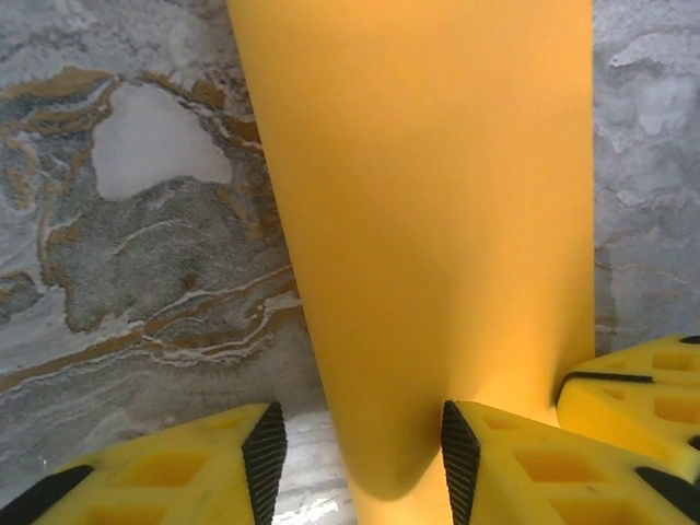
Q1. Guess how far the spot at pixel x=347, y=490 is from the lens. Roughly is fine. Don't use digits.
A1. four inches

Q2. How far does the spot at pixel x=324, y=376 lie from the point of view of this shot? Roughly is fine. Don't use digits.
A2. four inches

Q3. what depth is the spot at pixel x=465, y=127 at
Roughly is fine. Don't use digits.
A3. four inches

